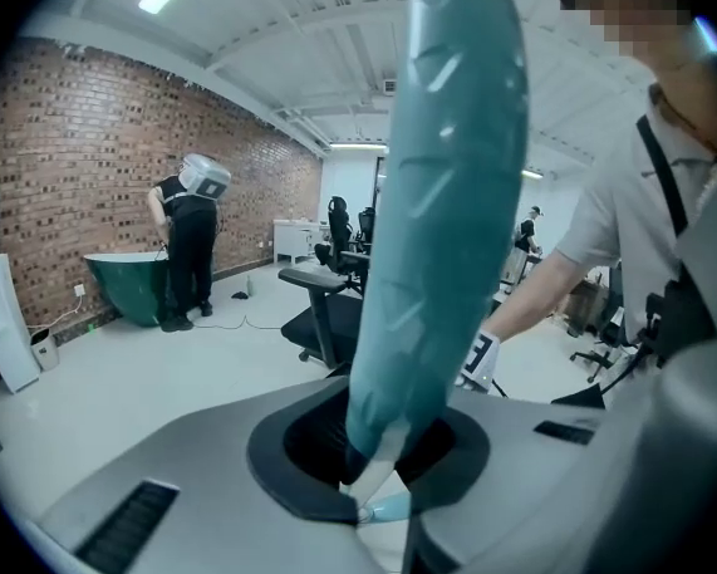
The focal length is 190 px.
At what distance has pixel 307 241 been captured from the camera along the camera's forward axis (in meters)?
3.338

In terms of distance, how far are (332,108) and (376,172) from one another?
207.4 cm

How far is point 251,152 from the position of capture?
7.391 ft

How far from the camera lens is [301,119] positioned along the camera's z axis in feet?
8.348

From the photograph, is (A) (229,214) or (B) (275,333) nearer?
(B) (275,333)

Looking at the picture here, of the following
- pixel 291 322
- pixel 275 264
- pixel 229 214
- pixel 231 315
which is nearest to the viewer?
pixel 291 322

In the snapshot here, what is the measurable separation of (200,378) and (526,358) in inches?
101.04

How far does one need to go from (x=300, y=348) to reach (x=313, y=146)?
13.798ft

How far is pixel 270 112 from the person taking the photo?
218.9cm

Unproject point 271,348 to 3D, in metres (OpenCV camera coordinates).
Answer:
(-0.630, 0.451, 1.290)

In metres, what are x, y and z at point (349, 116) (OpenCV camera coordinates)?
(-0.165, -2.854, 2.509)

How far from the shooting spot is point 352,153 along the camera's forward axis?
4.154 m

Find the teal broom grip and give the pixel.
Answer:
[442, 201]

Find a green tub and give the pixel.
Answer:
(121, 283)

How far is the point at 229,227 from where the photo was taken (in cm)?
231.9

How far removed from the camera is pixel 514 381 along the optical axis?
111.5 centimetres

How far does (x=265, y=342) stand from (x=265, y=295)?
91.3 centimetres

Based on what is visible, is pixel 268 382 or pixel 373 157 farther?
pixel 373 157

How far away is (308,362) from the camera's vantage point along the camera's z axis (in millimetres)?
1220
